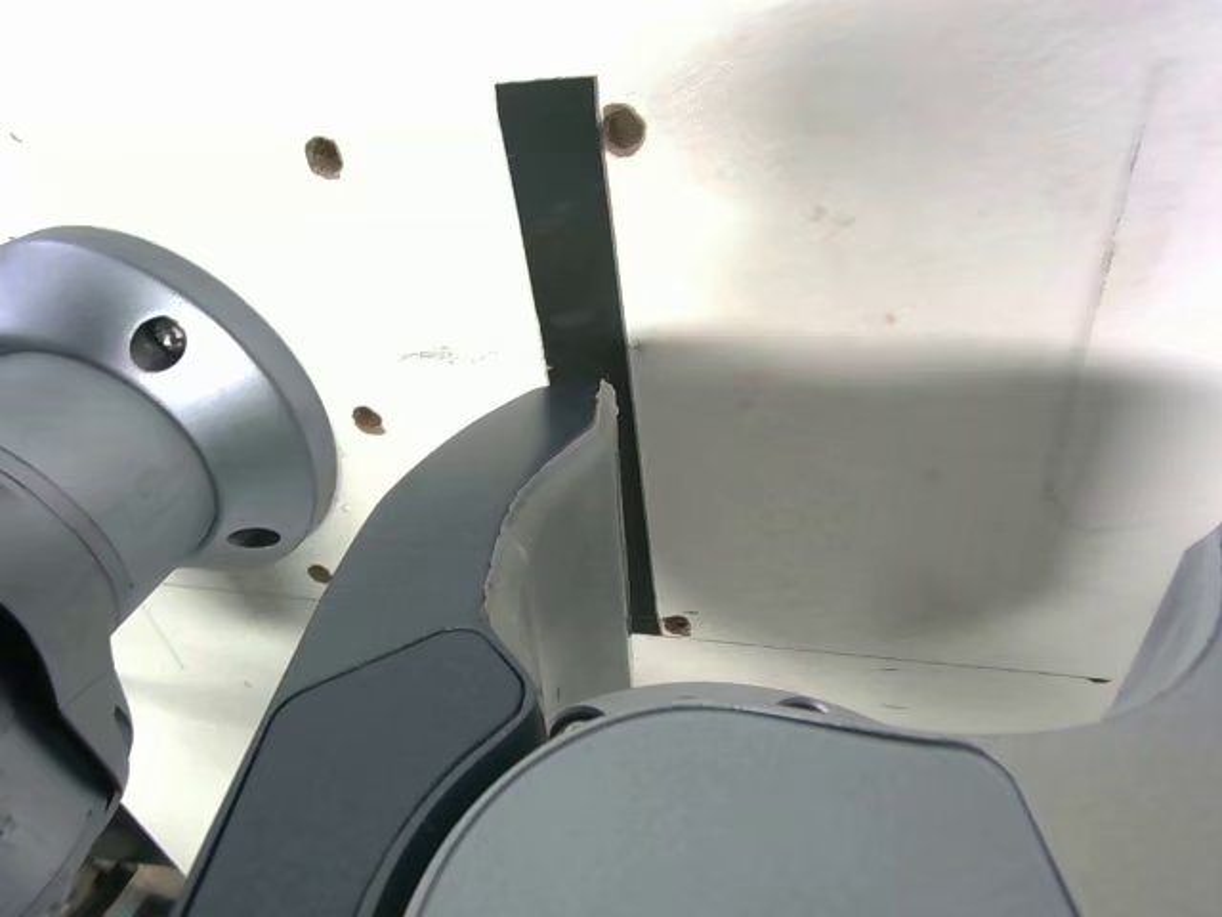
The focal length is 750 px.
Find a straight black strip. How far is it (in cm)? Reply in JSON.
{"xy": [548, 115], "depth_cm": 14.1}
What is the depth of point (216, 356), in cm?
17.8
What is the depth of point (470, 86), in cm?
14.1
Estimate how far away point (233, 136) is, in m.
0.157
